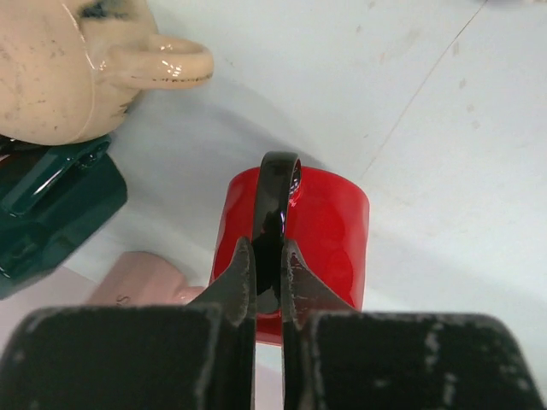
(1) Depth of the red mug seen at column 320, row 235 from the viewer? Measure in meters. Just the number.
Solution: 0.163
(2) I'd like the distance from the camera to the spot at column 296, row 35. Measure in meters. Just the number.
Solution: 0.188
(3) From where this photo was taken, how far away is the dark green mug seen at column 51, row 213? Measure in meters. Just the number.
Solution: 0.214
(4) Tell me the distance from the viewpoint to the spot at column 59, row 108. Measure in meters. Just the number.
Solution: 0.152
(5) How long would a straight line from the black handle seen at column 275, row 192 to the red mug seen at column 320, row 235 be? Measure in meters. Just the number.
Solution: 0.043
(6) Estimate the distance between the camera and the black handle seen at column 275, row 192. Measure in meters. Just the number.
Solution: 0.132
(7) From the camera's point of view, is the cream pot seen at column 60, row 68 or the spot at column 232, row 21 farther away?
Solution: spot at column 232, row 21
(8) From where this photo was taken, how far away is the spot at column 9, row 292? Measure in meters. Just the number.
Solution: 0.205
